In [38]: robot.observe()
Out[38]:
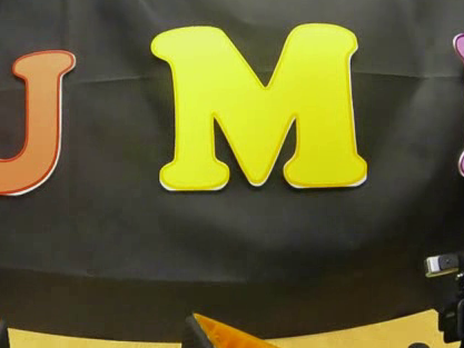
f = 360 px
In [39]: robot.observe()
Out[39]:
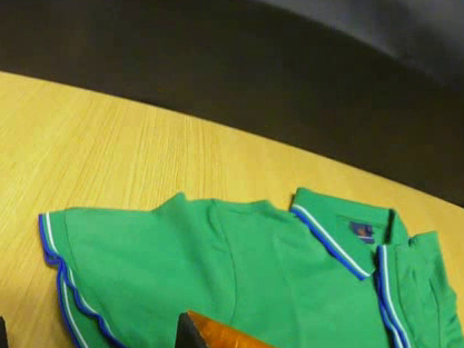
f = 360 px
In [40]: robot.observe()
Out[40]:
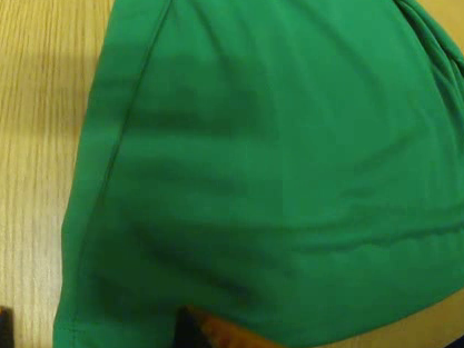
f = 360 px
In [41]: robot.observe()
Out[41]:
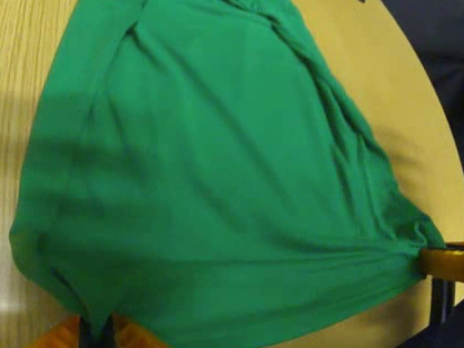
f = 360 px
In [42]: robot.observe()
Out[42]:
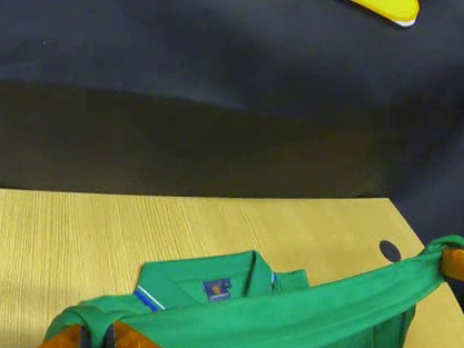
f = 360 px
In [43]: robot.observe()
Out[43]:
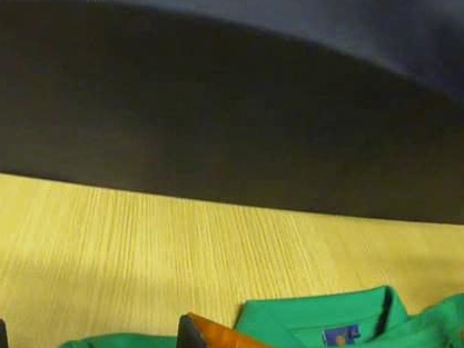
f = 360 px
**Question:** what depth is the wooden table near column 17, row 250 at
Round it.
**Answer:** 23 cm

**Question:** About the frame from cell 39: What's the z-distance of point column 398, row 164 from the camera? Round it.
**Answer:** 53 cm

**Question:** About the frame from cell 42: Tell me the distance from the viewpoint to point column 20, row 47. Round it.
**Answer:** 25 cm

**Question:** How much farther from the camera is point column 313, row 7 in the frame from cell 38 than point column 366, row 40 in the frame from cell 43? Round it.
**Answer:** 37 cm

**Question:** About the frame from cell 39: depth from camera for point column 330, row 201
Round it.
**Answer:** 37 cm

